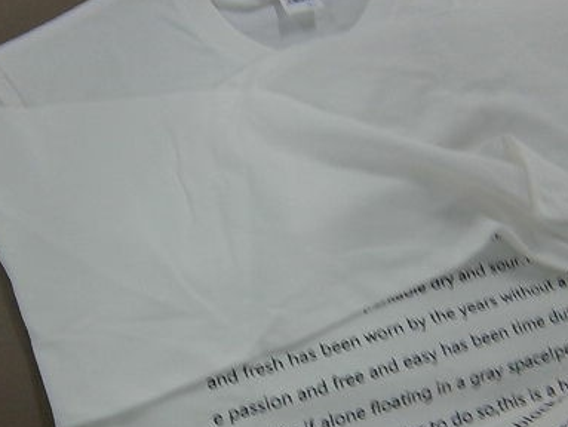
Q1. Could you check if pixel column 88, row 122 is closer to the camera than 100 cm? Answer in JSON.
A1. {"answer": true}

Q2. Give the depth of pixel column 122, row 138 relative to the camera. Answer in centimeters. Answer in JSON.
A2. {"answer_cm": 48.1}

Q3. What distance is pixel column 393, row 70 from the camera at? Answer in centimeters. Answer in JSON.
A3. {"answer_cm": 54.4}

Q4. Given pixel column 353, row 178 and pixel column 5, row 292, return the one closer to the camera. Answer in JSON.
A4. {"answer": "pixel column 5, row 292"}

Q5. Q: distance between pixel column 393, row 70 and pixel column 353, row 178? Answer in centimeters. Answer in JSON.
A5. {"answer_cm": 9.7}

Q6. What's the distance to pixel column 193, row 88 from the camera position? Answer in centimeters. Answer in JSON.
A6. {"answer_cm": 50.5}

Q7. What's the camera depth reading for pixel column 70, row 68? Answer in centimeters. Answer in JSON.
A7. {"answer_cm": 49.5}

